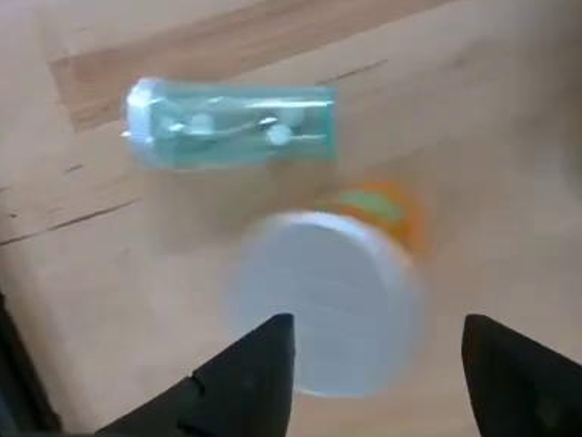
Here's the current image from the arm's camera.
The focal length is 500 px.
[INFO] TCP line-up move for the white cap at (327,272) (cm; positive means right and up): -1.4, +1.1
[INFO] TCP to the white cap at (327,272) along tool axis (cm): 1.1
